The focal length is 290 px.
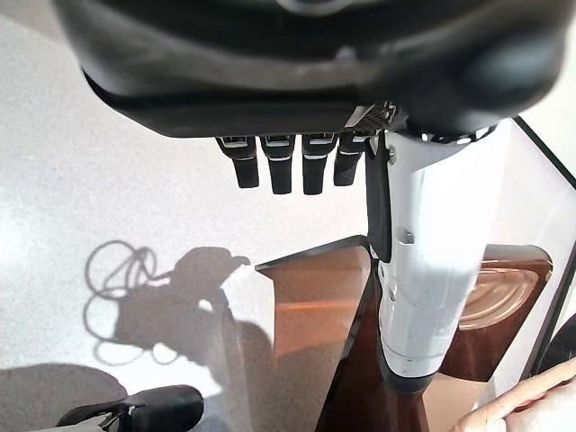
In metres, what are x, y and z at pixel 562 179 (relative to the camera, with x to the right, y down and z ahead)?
(1.261, -0.152, 1.338)

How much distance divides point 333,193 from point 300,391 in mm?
422

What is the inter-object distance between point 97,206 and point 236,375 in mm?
362

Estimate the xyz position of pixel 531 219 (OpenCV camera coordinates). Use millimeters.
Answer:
(895, 28, 1080)

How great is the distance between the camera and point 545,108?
121.0 centimetres

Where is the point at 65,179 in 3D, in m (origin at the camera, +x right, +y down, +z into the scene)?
(-0.385, -0.054, 0.484)

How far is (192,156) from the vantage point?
59.7 cm

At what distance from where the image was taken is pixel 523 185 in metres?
1.152

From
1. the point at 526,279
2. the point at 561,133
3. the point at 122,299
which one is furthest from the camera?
the point at 561,133

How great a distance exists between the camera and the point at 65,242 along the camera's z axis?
17.59 inches

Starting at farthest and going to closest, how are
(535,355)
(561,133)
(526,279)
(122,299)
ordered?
1. (561,133)
2. (535,355)
3. (122,299)
4. (526,279)

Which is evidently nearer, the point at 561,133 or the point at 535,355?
the point at 535,355

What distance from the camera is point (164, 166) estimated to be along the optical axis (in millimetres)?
563

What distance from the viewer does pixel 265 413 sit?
45.6 centimetres

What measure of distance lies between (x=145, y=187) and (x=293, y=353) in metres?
0.403

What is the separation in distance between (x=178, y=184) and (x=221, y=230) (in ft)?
0.407

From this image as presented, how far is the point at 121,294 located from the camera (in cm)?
44.6

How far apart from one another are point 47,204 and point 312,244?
1.545ft

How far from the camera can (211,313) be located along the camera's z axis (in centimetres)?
48.7

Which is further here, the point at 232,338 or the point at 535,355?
the point at 535,355

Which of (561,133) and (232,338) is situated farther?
(561,133)

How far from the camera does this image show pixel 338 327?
1.858ft

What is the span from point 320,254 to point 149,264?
31.7cm
